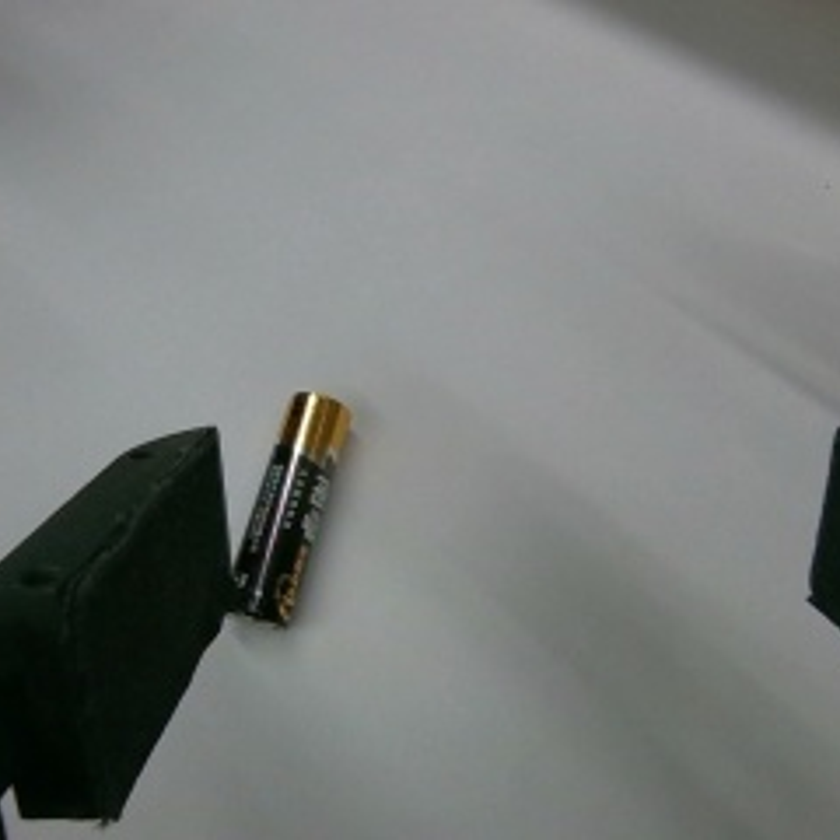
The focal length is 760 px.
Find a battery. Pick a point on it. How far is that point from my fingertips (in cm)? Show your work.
Where the fingertips would meet: pixel (513, 463), depth ≈ 11.2 cm
Battery: pixel (295, 509), depth ≈ 15.9 cm
Ahead = object depth - fingertip depth = 15.9 - 11.2 = 4.7 cm
Right of the fingertips ≈ -4.2 cm
Down from the fingertips ≈ 1.2 cm
Distance = √(ahead² + right² + down²) = √(4.7² + (-4.2)² + 1.2²) = 6.4 cm
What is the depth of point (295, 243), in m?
0.20
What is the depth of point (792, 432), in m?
0.16
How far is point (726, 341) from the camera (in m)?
0.18
